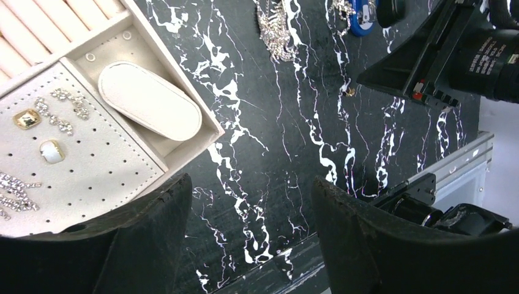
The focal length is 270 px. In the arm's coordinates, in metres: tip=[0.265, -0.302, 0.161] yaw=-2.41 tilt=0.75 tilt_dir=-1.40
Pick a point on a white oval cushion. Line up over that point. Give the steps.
White oval cushion: at (150, 101)
Spot straight below the gripper: (189, 132)
Offset right in the image ~ -0.043 m
Offset up in the image ~ 0.041 m
Image right, in the arm's axes = (cos(yaw), sin(yaw)) = (cos(-2.41), sin(-2.41)) = (-0.744, -0.668)
Image up, in the arm's axes = (-sin(yaw), cos(yaw)) = (0.668, -0.744)
Move = offset right * image right + offset up * image up = -0.043 * (-0.744, -0.668) + 0.041 * (0.668, -0.744) = (0.059, -0.002) m
Goal = tip + move = (0.265, -0.302) + (0.059, -0.002) = (0.324, -0.304) m
Length of the move = sqrt(0.059**2 + (-0.002)**2) = 0.059 m
Already lined up (within 0.02 m)? 0.059 >= 0.02, so no
